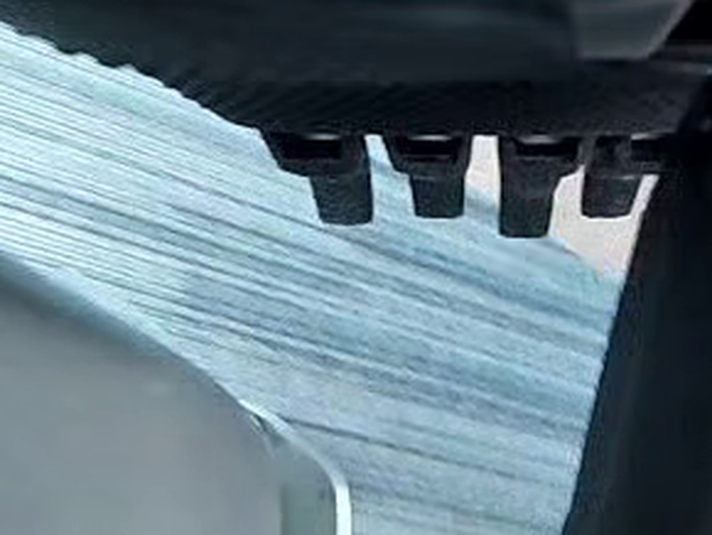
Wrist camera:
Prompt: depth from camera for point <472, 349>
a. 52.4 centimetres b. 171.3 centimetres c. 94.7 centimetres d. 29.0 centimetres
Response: a

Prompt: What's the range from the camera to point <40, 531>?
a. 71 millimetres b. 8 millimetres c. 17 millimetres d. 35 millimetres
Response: a

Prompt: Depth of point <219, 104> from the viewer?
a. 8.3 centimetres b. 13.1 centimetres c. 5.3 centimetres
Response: a

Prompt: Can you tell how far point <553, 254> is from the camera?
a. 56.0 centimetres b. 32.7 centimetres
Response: a

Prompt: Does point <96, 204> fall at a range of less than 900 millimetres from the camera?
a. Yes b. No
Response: a

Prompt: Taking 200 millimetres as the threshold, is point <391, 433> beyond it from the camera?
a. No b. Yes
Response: b

